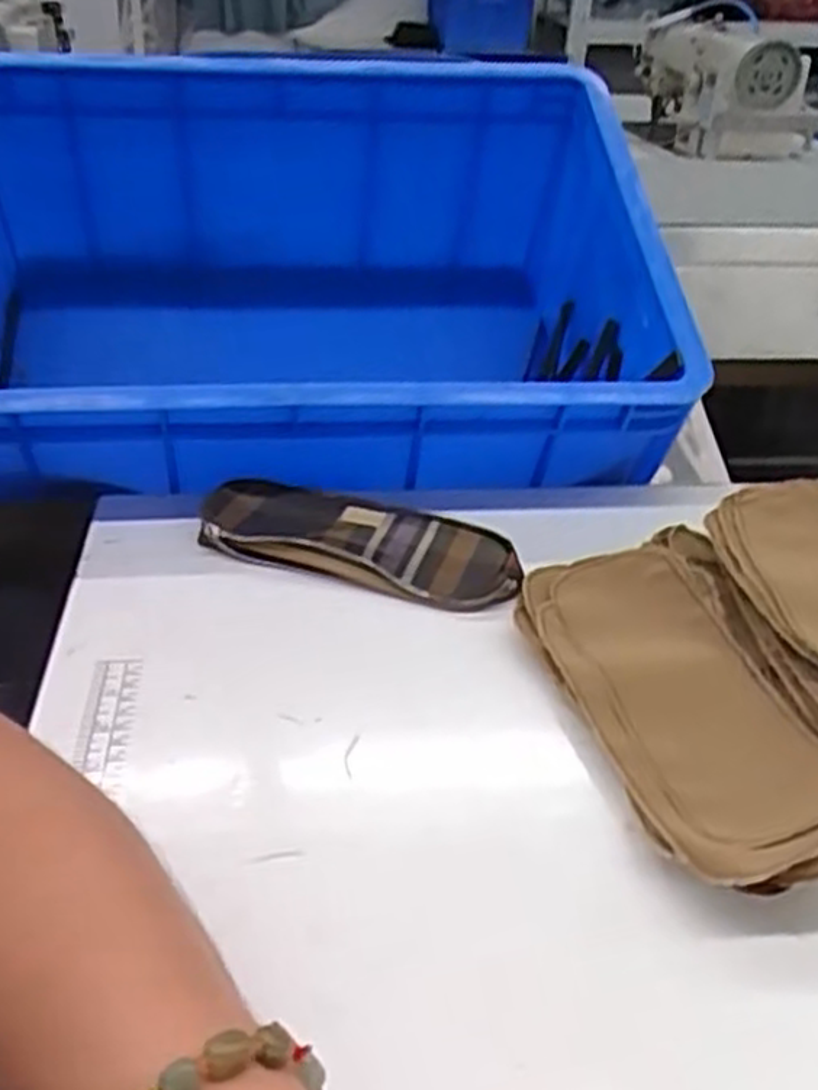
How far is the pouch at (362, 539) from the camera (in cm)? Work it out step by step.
Edges: (202, 502), (521, 582)
True span ≈ 19.2 cm
Span in pixels = √((521 − 202)² + (582 − 502)²) = 329 px
Focal length ≈ 980 px
Depth = focal length × true span / span in pixels = 980 × 19.2 / 329 = 57.2 cm
